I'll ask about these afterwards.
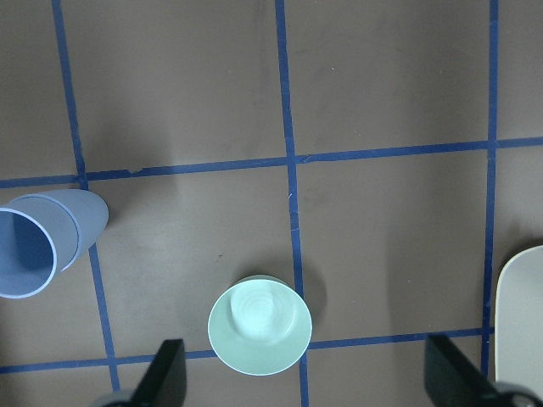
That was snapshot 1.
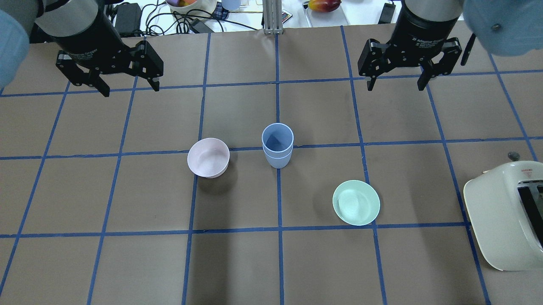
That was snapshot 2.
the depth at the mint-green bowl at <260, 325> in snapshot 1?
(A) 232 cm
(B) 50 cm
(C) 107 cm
B
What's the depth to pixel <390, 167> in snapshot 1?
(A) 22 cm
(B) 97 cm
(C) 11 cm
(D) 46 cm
D
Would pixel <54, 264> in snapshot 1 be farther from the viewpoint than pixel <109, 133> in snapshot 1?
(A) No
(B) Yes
A
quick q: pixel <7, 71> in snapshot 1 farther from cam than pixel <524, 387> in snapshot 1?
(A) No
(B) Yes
A
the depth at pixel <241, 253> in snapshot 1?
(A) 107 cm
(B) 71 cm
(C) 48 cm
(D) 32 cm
C
